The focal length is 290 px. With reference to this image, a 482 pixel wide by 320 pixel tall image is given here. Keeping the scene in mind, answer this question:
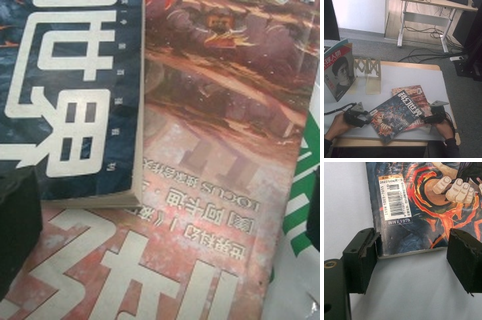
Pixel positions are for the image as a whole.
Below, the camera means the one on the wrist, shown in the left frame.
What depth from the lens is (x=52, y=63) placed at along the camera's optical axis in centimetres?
12.2

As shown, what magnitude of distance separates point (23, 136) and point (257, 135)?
0.088 m

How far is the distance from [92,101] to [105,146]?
0.83 inches

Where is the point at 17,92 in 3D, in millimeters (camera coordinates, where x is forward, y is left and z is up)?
(101, 50, 24)

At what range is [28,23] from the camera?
0.122 metres

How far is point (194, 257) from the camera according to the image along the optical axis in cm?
9.7

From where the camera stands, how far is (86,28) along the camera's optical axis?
5.16 inches

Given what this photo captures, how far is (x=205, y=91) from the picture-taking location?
127 millimetres

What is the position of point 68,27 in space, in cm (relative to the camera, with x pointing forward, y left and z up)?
(13.0, 4.2, 6.1)

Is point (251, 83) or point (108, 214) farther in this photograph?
point (251, 83)

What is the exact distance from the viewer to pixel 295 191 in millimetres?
116

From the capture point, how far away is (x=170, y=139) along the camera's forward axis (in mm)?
116

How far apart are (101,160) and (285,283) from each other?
0.076 m

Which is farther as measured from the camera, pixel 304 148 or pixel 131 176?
pixel 304 148

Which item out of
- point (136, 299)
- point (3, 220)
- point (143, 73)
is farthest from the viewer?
point (143, 73)

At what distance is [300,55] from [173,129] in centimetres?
7.4

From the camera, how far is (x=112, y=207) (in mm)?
102
